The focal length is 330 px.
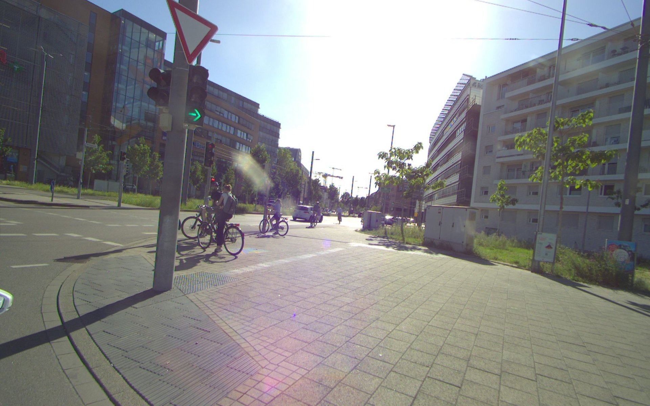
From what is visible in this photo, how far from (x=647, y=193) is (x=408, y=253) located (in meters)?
30.8

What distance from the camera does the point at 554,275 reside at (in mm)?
10244

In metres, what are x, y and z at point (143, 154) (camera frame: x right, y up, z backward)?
(-21.88, 6.66, -39.87)

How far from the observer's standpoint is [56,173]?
162ft

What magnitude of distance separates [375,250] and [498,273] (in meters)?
4.17

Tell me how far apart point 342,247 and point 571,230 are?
34164 mm

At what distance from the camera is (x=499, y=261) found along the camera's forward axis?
1269cm

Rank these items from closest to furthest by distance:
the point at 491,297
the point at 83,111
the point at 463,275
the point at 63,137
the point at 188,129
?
the point at 188,129 → the point at 491,297 → the point at 463,275 → the point at 63,137 → the point at 83,111

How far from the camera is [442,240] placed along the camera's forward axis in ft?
49.3

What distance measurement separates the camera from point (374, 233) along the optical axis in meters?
20.6

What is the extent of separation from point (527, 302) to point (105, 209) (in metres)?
18.9

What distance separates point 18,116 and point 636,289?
2451 inches

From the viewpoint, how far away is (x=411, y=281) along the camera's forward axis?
7192 mm

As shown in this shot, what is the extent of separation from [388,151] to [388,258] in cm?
1229

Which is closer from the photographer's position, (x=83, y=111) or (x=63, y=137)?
(x=63, y=137)

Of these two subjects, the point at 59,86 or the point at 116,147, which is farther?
the point at 116,147

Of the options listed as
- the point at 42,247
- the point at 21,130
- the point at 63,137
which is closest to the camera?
the point at 42,247

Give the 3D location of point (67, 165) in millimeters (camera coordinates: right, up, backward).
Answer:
(-42112, 7258, -54232)

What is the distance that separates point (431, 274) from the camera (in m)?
8.29

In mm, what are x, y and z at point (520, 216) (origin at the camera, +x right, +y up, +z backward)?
(23760, -485, -40855)

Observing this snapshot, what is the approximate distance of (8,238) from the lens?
7448 millimetres

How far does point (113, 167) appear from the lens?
192 ft

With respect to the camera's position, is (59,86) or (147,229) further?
(59,86)
